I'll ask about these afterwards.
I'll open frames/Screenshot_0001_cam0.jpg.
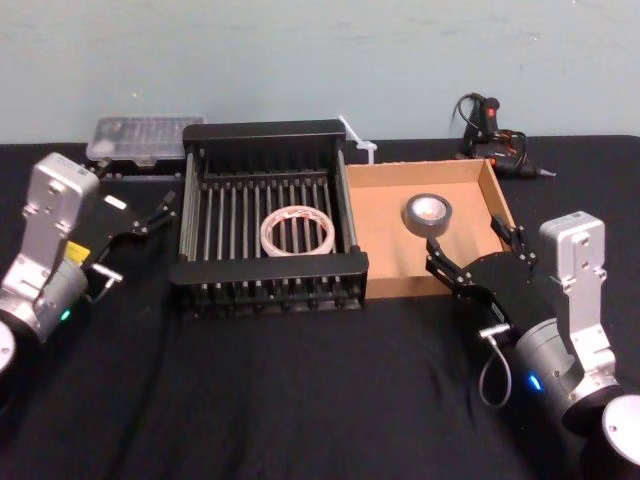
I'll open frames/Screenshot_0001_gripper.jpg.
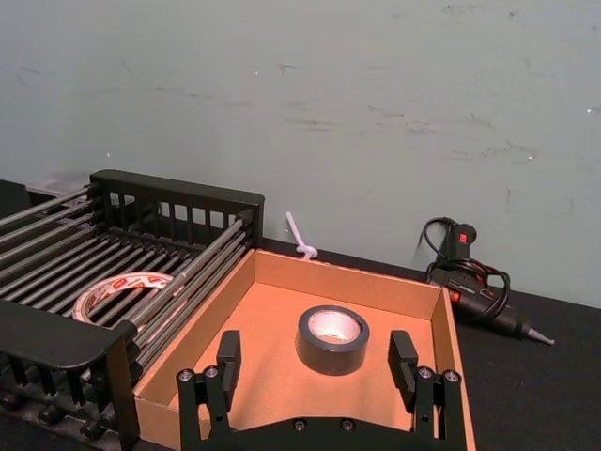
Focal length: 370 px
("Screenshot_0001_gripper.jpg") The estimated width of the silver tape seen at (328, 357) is 0.054 m.
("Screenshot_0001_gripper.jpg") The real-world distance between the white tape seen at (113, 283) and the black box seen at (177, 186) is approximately 0.126 m.
